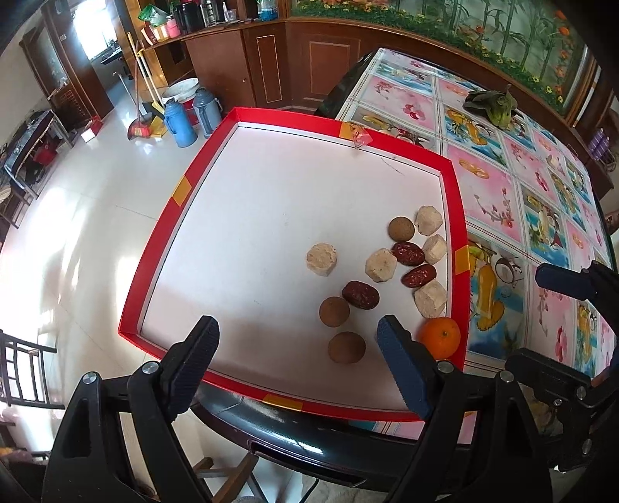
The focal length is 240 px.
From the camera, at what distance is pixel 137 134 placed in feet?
5.008

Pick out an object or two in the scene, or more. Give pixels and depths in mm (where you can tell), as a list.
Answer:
- leafy green vegetable [493,106]
- red-rimmed white tray [162,240]: 181 mm

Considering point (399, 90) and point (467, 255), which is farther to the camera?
point (399, 90)

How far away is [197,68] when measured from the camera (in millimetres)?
1077

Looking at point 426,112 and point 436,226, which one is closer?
point 436,226

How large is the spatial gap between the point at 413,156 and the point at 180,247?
0.853 ft

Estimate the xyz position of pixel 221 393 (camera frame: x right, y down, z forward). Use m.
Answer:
(-0.058, 0.106, 0.152)

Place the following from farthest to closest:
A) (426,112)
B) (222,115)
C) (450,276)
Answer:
1. (222,115)
2. (426,112)
3. (450,276)

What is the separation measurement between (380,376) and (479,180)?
0.925 ft

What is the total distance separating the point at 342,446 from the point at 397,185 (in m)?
0.246

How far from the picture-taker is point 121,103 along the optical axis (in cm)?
205.1

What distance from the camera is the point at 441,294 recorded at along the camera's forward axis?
15.6 cm

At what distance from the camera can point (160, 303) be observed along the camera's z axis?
0.174 m

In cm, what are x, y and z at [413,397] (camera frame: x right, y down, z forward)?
(4.1, 5.1, 6.6)

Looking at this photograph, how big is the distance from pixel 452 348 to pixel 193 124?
1.827 m

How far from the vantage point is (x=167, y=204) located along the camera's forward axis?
0.178 meters

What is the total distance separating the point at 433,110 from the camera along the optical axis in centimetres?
30.9

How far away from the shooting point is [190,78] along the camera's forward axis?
1262 mm
